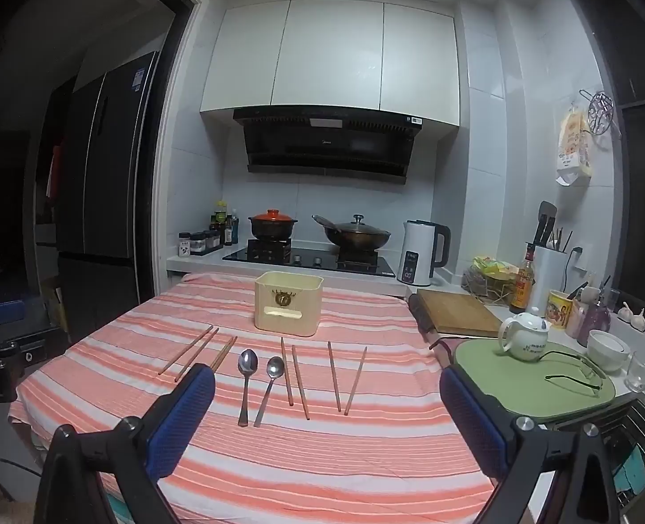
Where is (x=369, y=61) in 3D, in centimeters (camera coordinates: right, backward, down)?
(21.2, -101.5, -94.6)

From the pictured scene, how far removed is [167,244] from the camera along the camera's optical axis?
107.4cm

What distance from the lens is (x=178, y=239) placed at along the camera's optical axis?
1157 mm

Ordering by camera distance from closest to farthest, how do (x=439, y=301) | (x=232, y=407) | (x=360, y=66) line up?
(x=232, y=407), (x=439, y=301), (x=360, y=66)

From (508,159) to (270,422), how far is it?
4.076 ft

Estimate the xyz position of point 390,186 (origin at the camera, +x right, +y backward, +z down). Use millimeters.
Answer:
(381, -1485, -437)

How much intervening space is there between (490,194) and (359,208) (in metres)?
0.745

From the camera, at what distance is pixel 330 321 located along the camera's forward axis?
75.3 cm

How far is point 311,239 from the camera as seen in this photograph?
62.77 inches

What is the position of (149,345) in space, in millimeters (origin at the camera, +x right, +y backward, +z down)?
(-397, -511, 182)

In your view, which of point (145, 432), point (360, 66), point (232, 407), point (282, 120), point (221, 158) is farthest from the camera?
point (221, 158)

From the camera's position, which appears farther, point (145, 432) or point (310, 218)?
point (310, 218)

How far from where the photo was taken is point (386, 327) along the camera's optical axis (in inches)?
28.73

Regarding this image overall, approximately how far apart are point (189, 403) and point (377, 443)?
34.8 cm

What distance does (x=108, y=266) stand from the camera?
1054mm

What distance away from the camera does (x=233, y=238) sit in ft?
5.039

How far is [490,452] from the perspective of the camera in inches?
2.31

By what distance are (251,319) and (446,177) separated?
114.4 cm

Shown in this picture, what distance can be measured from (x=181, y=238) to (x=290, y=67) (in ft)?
3.107

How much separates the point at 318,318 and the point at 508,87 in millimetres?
1262

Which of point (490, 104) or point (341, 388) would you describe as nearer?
point (341, 388)

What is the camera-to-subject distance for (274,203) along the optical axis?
1.569 metres

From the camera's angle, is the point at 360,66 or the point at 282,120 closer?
the point at 360,66
